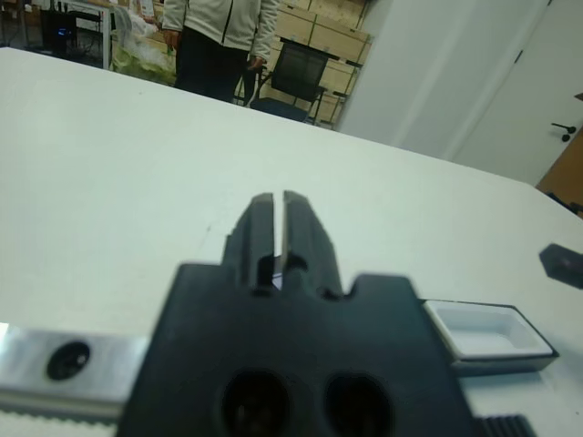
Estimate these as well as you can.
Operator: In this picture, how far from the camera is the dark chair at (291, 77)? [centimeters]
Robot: Estimated at 240 centimeters.
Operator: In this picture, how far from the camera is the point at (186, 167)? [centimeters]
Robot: Estimated at 35 centimeters.
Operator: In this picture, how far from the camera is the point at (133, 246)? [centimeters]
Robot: Estimated at 20 centimeters.
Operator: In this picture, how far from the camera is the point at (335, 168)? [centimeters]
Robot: Estimated at 50 centimeters.
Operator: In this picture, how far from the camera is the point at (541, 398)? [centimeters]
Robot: Estimated at 18 centimeters.
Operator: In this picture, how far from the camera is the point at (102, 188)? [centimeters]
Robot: Estimated at 26 centimeters.
